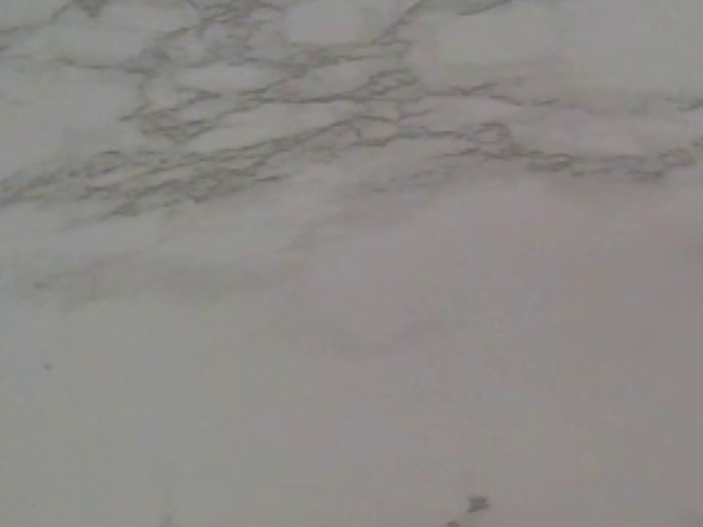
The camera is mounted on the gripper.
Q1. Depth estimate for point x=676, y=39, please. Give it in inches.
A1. approximately 9.8 inches

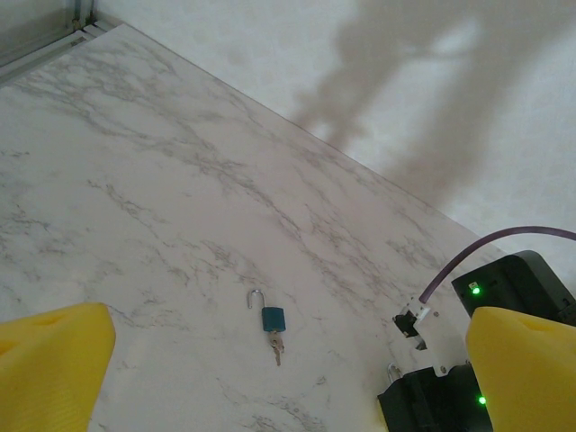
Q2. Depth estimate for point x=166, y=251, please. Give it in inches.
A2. approximately 15.0 inches

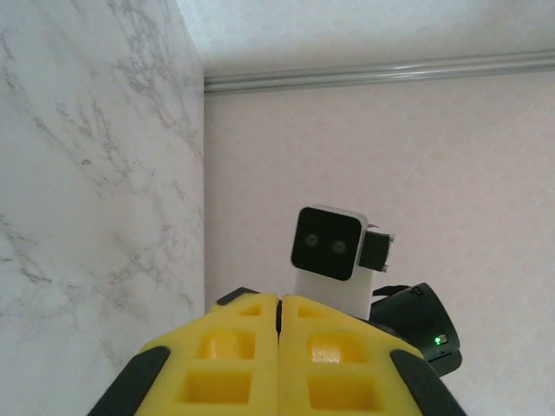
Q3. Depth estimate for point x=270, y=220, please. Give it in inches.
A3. approximately 29.7 inches

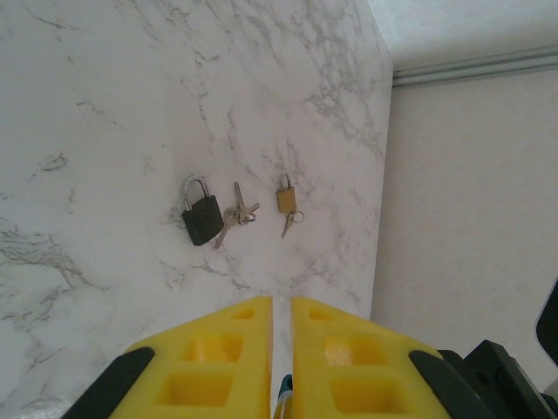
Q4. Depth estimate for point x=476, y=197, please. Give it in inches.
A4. approximately 27.1 inches

